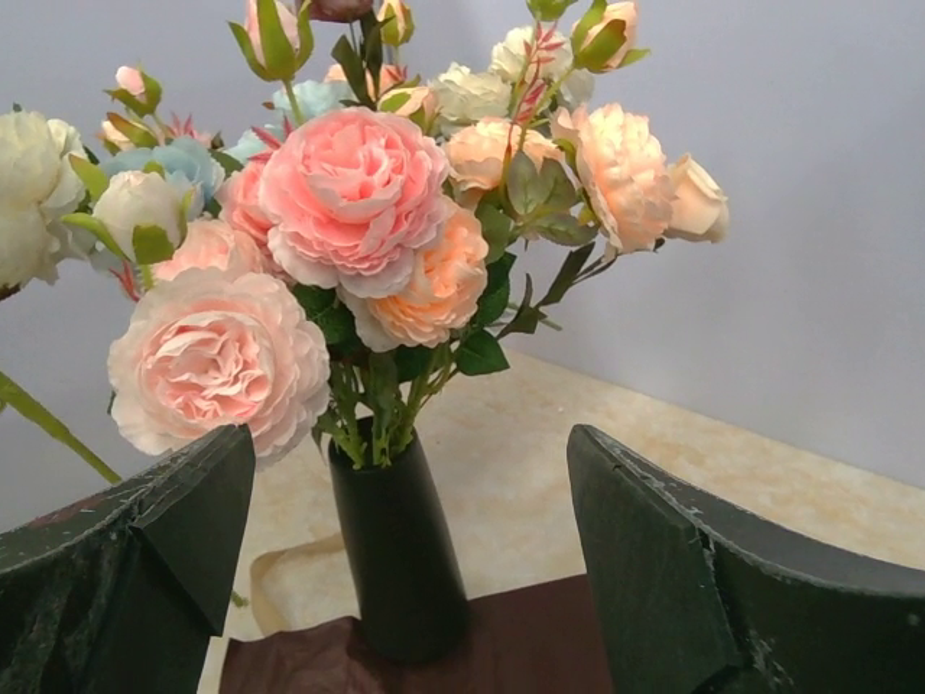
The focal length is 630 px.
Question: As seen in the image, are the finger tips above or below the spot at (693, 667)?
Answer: above

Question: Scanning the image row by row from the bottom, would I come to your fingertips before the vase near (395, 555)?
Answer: no

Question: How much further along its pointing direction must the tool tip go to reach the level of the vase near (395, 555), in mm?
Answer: 114

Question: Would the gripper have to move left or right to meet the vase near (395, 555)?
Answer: left

